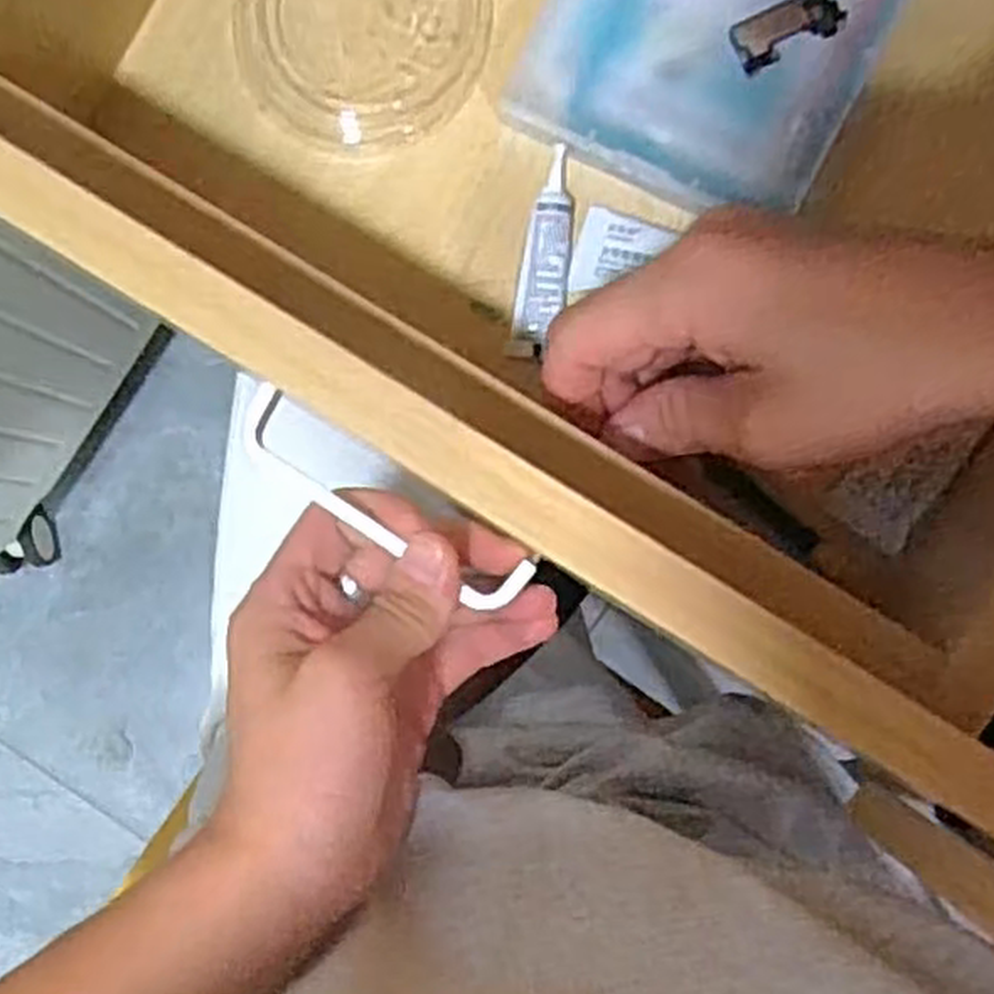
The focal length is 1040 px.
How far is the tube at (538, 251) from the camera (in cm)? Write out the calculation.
Edge pixels: (566, 148), (528, 358)
True span: about 7.3 cm
Span in pixels = sqrt((566 - 528)^2 + (358 - 148)^2) = 213 px
Distance from the camera = focal length * true span / span in pixels = 1040 * 7.3 / 213 = 35.6 cm
